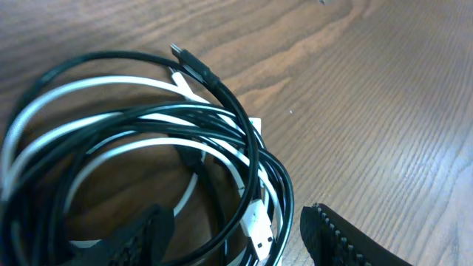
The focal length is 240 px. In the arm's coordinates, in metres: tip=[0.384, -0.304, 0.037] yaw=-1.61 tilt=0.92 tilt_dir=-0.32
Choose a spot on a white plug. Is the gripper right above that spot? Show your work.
White plug: pixel (258, 229)
Spot straight below the gripper: (210, 223)
Error right in the picture ≈ 0.016 m
Error up in the picture ≈ -0.003 m
Picture right, in the arm's axes = (cos(yaw), sin(yaw)) = (cos(-1.61), sin(-1.61)) = (-0.039, -0.999)
Picture up, in the arm's axes = (-sin(yaw), cos(yaw)) = (0.999, -0.039)
Move = error right × picture right + error up × picture up = 0.016 × (-0.039, -0.999) + (-0.003) × (0.999, -0.039) = (-0.004, -0.016) m
Target = tip + move = (0.384, -0.304) + (-0.004, -0.016) = (0.380, -0.320) m
Distance to move = √((-0.004)² + (-0.016)²) = 0.016 m
Lined up (within 0.02 m)? 0.016 < 0.02, so yes
